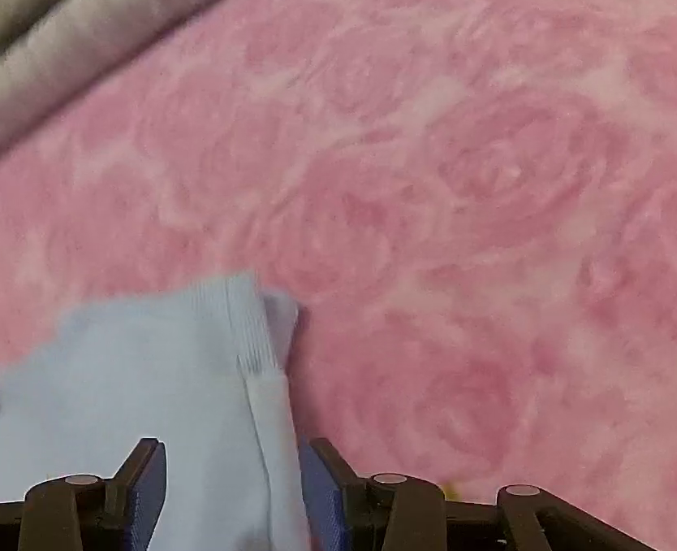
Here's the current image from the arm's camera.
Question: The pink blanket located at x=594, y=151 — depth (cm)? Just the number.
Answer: 26.6

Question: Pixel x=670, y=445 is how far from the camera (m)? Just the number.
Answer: 0.168

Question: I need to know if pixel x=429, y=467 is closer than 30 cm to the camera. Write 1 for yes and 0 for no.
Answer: 1

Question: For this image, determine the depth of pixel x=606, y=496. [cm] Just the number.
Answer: 16.8

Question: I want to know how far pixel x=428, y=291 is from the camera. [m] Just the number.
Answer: 0.260

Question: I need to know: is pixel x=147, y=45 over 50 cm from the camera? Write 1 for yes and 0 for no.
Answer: 1

